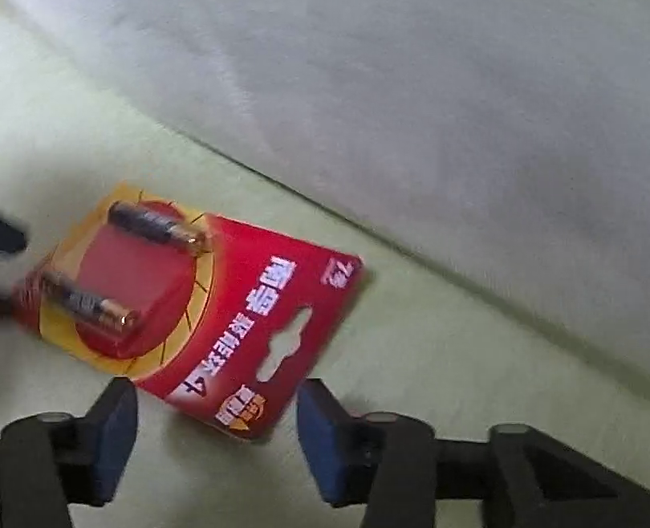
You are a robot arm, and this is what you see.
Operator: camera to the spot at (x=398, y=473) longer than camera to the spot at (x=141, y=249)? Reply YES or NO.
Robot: NO
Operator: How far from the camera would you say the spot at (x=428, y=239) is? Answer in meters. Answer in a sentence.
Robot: It's about 0.183 m away.
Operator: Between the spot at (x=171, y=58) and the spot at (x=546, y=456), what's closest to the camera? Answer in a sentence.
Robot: The spot at (x=546, y=456) is closer to the camera.
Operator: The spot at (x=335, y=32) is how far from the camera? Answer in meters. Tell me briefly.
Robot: Depth: 0.143 m.
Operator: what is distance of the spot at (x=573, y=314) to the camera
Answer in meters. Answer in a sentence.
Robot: I'd say 0.162 m.
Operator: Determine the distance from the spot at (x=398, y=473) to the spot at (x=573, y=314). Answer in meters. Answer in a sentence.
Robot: It's about 0.101 m.
